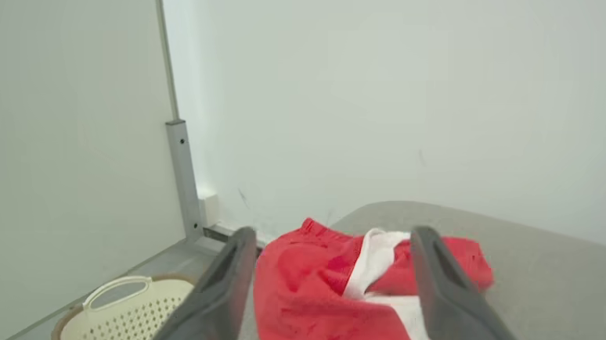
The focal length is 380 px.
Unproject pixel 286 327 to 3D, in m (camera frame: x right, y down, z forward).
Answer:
(-0.012, 0.113, 0.259)

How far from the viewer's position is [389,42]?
670 millimetres

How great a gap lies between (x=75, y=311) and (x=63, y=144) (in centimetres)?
30.2

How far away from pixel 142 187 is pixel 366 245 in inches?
28.20

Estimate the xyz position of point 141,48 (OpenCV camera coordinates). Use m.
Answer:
(-0.324, -0.243, 0.817)

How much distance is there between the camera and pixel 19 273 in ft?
2.219

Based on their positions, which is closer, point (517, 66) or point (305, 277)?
point (305, 277)

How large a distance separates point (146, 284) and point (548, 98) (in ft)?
2.513

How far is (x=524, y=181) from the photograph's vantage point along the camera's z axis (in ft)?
1.916

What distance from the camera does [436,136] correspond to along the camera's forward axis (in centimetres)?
65.2

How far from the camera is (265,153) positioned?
882 millimetres

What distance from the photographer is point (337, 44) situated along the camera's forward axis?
28.57 inches

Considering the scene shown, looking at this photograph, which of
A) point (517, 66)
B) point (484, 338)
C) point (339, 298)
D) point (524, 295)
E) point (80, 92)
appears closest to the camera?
point (484, 338)

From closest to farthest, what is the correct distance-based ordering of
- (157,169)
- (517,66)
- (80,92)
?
(517,66) → (80,92) → (157,169)

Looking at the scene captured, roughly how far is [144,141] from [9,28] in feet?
0.980

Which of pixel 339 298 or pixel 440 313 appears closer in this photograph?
pixel 440 313

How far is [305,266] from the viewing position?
0.274 meters

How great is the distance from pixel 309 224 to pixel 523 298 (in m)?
0.214

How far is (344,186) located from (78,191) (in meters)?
0.519

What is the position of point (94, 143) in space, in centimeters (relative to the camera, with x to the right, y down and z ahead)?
(-40.4, -5.0, 76.6)

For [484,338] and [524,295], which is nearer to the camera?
[484,338]

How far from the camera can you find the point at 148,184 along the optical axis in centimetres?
88.0

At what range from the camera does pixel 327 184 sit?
801 millimetres
